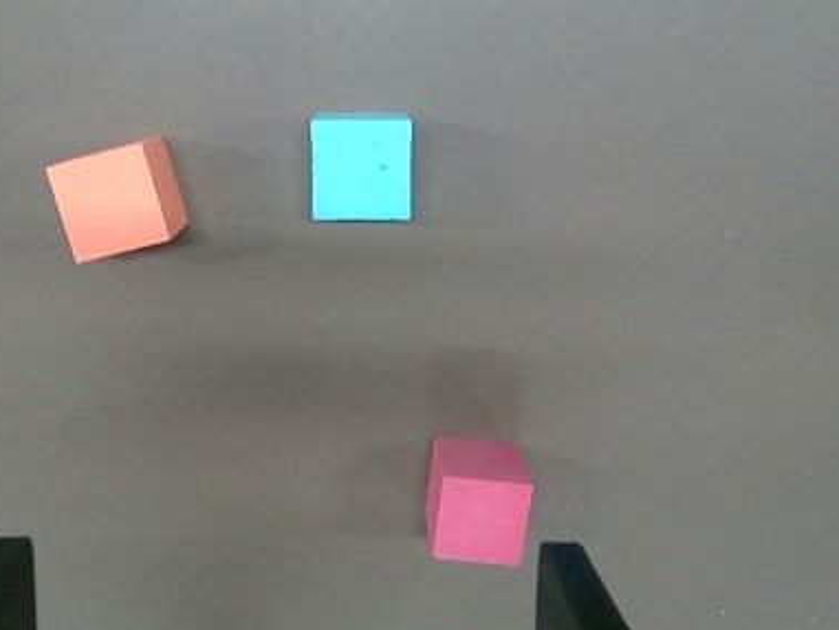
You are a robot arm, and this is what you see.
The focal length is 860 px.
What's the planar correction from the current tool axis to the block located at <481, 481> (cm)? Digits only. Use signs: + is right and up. [9.7, -12.5]
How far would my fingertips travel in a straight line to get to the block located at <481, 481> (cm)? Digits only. 40.1
